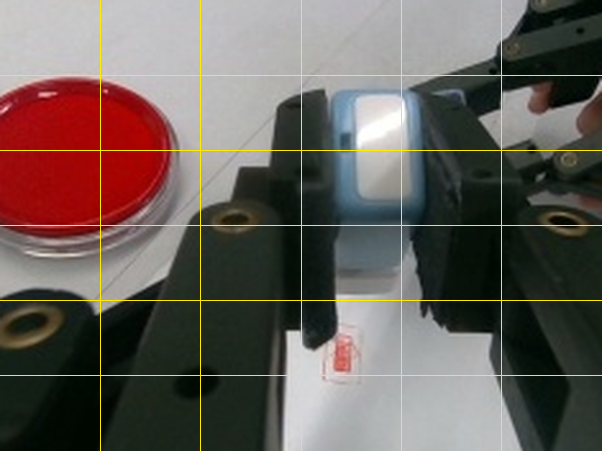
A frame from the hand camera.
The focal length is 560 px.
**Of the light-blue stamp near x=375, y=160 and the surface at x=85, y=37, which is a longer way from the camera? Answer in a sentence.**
The surface at x=85, y=37, it's more distant.

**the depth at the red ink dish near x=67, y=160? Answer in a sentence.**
It's 21.4cm away.

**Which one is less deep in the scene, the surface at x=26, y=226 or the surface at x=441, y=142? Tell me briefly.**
Looks like the surface at x=441, y=142.

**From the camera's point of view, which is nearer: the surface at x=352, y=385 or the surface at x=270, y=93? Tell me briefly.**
The surface at x=352, y=385, I think.

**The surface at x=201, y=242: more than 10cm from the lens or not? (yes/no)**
no

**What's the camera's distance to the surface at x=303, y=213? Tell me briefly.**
Close to 8.5cm.

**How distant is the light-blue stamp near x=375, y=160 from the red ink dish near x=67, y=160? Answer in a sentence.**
They're about 15.3cm apart.

